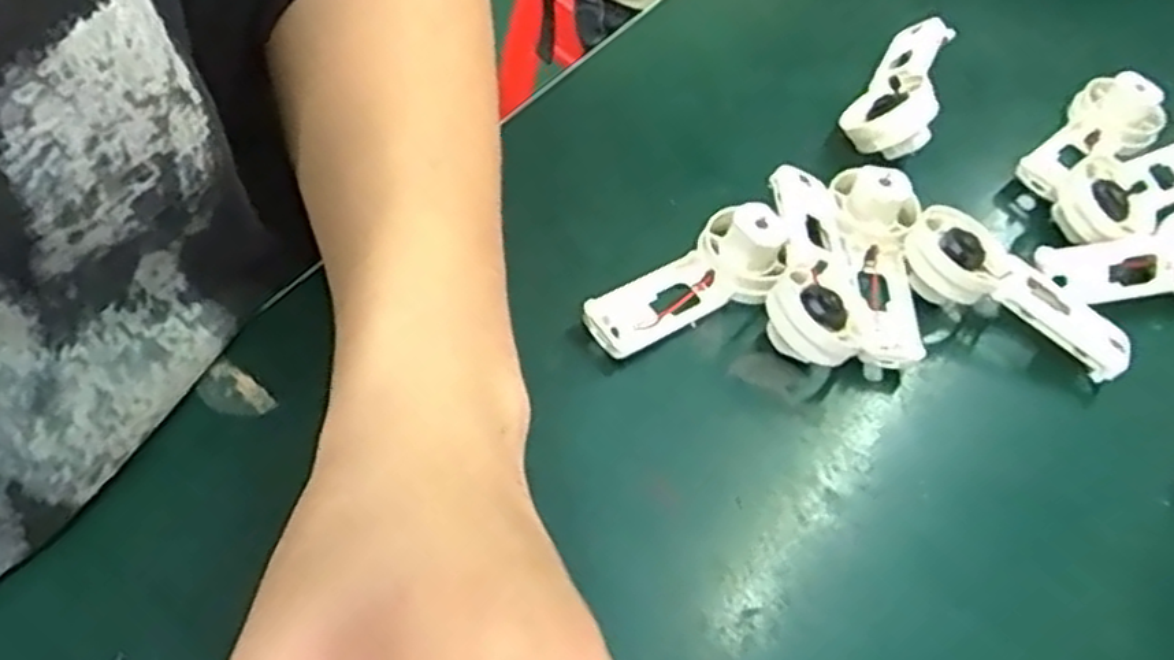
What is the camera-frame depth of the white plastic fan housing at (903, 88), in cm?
41.6
